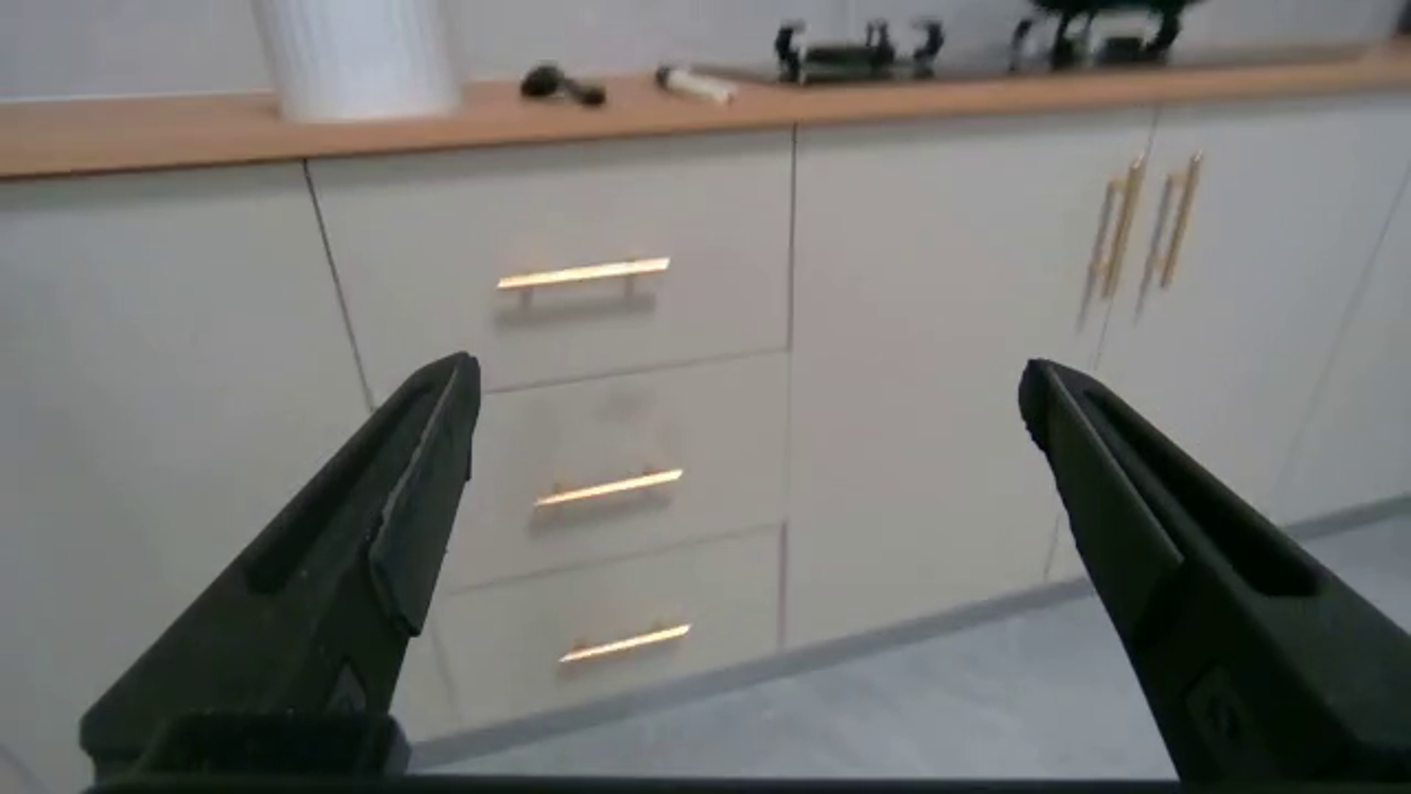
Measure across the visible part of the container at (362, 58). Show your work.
Real size ≈ 14.1 cm
Endpoints: (271, 62), (448, 56)
Size in pixels = √((448 - 271)² + (62 - 56)²) = 177 px
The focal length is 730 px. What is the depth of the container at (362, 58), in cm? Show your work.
Depth = focal length × real size / size in pixels = 730 × 14.1 / 177 = 58.2 cm
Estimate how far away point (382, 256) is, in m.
0.626
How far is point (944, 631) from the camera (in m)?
1.132
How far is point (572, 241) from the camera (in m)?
0.673
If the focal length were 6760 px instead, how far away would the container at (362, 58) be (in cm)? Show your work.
Depth = focal length × real size / size in pixels = 6760 × 14.1 / 177 = 538.5 cm
